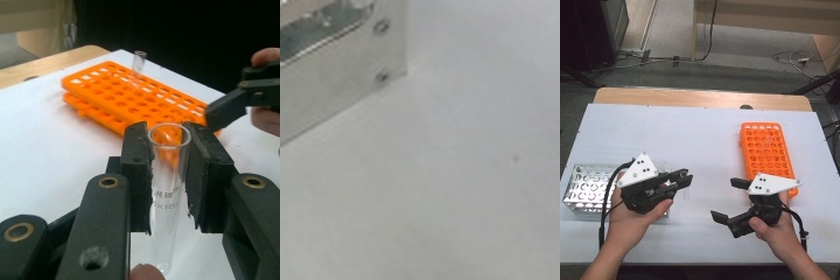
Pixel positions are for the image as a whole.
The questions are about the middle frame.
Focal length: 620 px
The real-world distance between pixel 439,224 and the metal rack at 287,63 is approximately 87 millimetres.
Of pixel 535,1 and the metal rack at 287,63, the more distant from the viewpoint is pixel 535,1.
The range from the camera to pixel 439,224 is 247 millimetres.
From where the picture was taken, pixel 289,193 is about 255 millimetres away.
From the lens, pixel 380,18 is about 260 millimetres away.
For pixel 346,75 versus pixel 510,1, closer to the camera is pixel 346,75.
